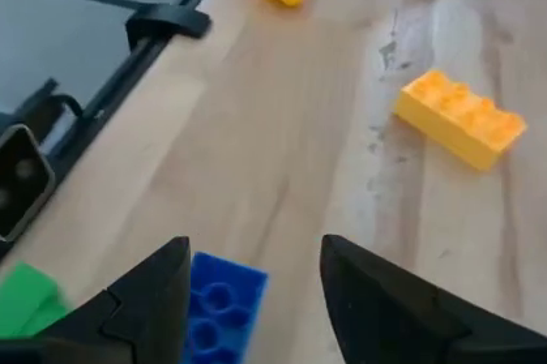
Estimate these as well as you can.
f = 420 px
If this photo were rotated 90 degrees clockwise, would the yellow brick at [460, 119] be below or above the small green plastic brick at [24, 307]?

below

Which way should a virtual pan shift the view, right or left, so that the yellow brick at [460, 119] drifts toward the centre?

right

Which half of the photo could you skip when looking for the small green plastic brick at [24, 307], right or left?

right

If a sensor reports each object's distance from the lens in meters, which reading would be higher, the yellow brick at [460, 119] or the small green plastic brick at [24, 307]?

the yellow brick

